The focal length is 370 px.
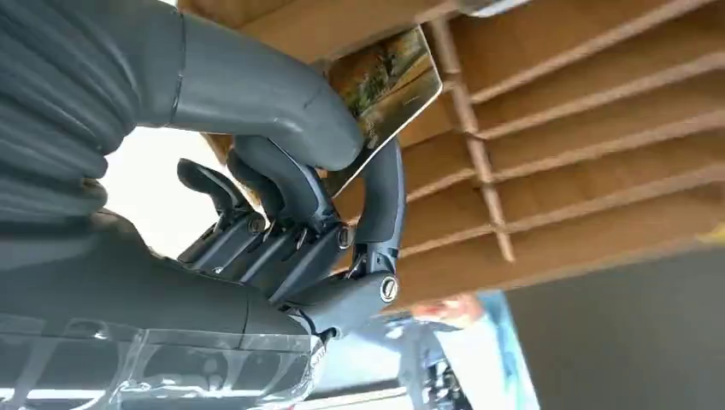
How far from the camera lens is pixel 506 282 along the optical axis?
0.191 metres

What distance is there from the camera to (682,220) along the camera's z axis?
0.170 meters

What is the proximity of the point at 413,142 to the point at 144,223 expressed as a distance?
28.9 cm

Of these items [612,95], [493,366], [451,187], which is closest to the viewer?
[612,95]

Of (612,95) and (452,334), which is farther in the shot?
(452,334)

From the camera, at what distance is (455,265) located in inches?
8.13

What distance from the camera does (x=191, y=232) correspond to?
1.237ft

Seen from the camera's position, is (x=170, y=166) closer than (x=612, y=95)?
No

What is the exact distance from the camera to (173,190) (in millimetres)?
315

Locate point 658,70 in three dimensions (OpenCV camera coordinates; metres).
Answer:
(0.107, -0.050, 0.133)

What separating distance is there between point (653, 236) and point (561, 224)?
39 millimetres

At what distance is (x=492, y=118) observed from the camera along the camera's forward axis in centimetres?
15.1

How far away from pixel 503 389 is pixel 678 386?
23.94 inches

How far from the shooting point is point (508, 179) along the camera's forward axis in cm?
18.7

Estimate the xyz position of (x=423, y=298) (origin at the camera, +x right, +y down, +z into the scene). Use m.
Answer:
(0.034, 0.050, 0.205)

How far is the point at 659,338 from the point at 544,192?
0.464ft

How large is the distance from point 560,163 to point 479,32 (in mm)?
66

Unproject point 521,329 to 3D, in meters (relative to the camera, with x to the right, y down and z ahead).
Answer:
(0.114, 0.087, 0.263)

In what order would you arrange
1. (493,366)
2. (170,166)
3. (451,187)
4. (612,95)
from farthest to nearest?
(493,366)
(170,166)
(451,187)
(612,95)

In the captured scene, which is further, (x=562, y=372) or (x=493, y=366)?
(x=493, y=366)

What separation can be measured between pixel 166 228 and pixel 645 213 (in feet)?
1.251

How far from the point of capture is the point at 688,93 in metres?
0.147

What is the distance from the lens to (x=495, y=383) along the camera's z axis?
2.456 feet
